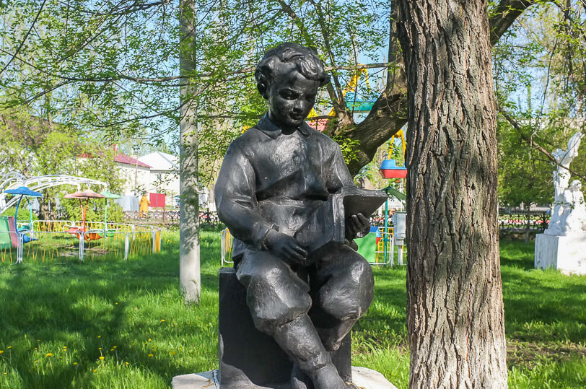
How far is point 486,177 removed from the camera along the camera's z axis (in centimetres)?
352

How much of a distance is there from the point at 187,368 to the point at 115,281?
4673mm

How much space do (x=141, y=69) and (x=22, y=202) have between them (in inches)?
920

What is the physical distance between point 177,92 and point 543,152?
3647mm

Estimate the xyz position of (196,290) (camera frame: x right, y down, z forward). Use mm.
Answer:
(-1317, 1312, 7850)

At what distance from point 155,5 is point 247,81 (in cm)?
112

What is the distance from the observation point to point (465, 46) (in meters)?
3.47

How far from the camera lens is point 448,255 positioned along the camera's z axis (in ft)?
11.6

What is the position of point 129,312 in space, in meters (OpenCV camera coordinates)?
(-2.00, 1.44, 6.99)

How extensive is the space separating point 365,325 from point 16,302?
436 centimetres

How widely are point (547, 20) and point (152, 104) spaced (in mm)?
3717

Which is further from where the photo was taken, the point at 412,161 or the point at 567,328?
the point at 567,328

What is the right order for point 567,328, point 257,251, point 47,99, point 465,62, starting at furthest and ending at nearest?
1. point 567,328
2. point 47,99
3. point 465,62
4. point 257,251

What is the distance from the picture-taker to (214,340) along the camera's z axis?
576 centimetres

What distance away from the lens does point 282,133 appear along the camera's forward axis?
259 centimetres

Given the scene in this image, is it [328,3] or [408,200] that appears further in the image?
[328,3]

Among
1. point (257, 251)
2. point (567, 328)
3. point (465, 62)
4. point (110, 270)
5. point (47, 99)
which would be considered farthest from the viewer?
point (110, 270)

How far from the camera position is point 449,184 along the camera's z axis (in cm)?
351

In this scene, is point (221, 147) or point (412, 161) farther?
point (221, 147)

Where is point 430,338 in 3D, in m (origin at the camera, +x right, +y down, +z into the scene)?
(0.84, 0.88, 3.54)

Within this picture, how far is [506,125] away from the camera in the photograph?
6059 millimetres

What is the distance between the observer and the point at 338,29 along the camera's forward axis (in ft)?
18.6

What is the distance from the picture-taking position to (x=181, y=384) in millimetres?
2757
